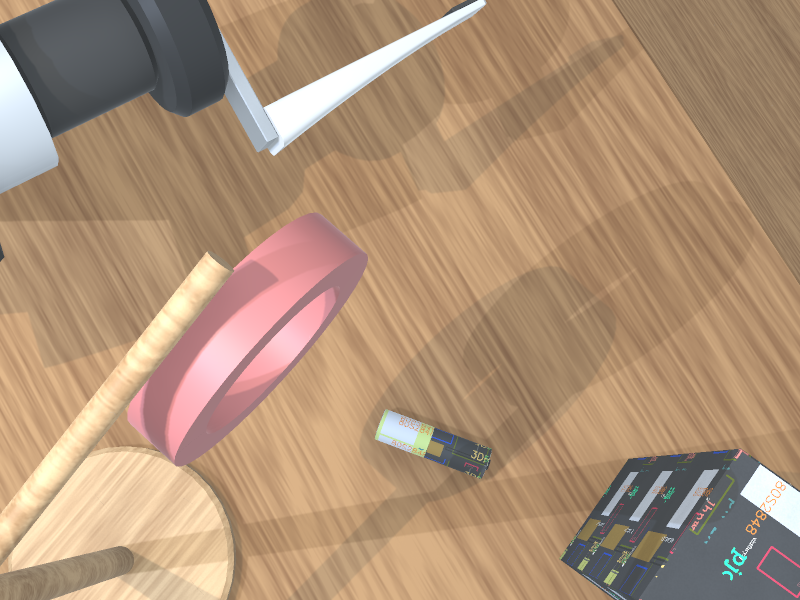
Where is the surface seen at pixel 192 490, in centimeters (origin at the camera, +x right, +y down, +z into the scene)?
(-11.7, 10.7, 63.4)

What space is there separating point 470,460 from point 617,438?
8.9 cm

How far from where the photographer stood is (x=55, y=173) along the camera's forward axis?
0.678 meters

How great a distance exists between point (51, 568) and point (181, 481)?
0.483 ft

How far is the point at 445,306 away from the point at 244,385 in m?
0.217

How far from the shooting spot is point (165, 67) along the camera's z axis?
0.458m

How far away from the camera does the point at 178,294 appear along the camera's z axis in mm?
368

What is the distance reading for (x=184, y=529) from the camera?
2.070 ft

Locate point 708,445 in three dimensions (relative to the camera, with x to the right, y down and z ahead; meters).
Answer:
(0.178, 0.084, 0.651)

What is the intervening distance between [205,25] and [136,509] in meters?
0.300

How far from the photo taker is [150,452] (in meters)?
0.639

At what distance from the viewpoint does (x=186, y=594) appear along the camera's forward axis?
62.6 cm

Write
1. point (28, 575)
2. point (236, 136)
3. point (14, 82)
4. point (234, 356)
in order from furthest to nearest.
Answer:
point (236, 136)
point (28, 575)
point (14, 82)
point (234, 356)

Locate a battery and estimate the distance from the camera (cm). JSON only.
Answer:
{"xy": [433, 444], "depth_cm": 63.4}

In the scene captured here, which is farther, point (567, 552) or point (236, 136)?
point (236, 136)

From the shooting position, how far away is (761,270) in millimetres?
667

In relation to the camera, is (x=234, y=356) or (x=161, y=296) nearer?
(x=234, y=356)

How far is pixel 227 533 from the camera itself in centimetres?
63.2
